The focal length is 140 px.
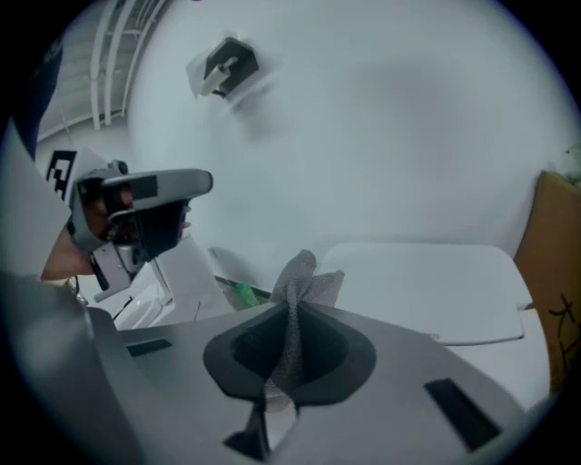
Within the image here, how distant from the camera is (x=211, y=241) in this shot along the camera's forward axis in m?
0.868

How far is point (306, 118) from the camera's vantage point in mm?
292

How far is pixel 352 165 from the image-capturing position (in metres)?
0.307

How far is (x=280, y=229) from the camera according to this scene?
0.520 m

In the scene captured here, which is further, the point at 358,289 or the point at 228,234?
the point at 228,234

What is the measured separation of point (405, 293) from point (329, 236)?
0.290m

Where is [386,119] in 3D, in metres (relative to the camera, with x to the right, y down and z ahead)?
(0.207, -0.255, 0.217)

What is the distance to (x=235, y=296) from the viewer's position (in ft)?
3.163

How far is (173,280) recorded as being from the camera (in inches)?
17.63

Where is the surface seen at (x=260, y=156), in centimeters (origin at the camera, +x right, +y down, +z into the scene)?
(-10.7, -25.1, 40.5)

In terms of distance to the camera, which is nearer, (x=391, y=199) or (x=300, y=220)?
(x=391, y=199)

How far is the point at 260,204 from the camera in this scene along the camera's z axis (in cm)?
50.6

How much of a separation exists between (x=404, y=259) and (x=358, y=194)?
0.197 metres

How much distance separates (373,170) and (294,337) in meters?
0.363

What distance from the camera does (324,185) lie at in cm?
36.5

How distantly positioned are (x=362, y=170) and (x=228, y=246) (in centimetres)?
77.9

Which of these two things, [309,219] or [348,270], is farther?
[309,219]
